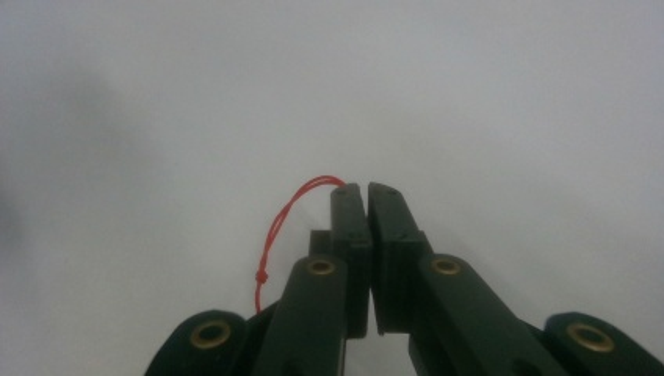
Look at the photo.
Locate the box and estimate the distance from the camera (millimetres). Not in the image.
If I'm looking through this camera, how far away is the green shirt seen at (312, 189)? Not found.
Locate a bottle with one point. Not in view.
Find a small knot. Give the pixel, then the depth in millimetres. (262, 276), 147 millimetres
